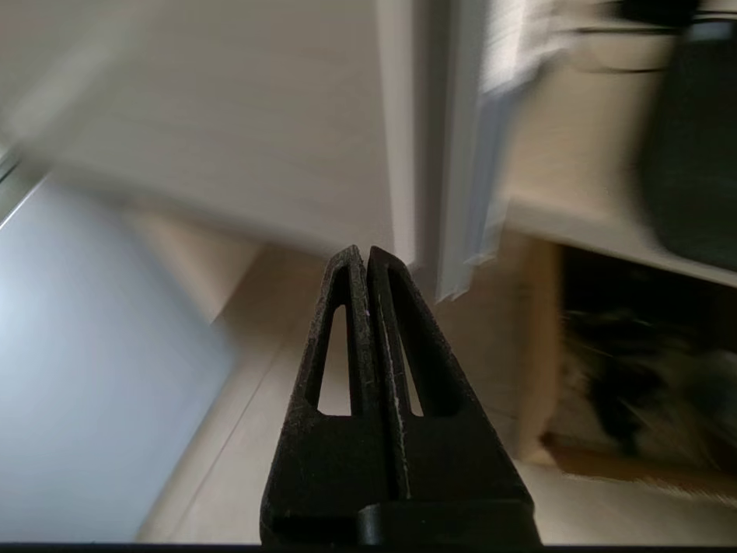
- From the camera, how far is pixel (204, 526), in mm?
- About 1091 millimetres
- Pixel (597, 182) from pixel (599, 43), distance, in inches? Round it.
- About 7 inches
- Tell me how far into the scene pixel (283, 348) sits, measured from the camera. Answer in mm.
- About 1306 millimetres
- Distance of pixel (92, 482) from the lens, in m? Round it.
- About 0.85 metres
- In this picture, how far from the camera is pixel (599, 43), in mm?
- About 555 millimetres
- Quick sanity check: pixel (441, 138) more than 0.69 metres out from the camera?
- No
